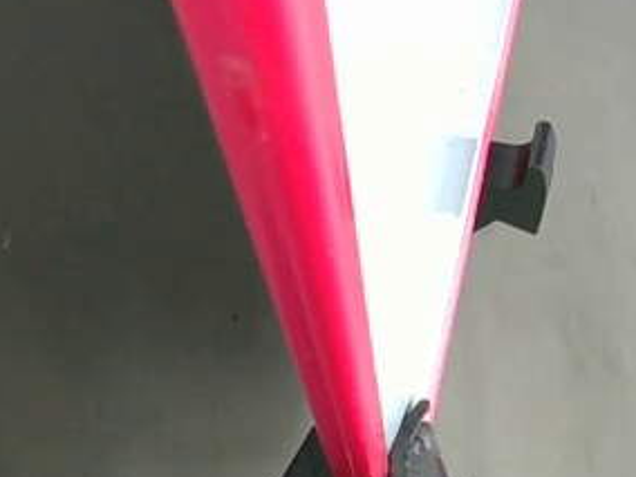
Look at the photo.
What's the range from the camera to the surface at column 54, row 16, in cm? ~16 cm.
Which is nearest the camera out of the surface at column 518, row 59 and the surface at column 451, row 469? The surface at column 451, row 469.
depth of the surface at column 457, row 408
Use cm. ~22 cm.
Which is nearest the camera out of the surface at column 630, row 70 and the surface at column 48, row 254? The surface at column 48, row 254.
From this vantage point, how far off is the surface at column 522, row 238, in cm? ~26 cm.
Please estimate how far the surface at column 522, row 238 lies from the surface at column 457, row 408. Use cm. ~6 cm.
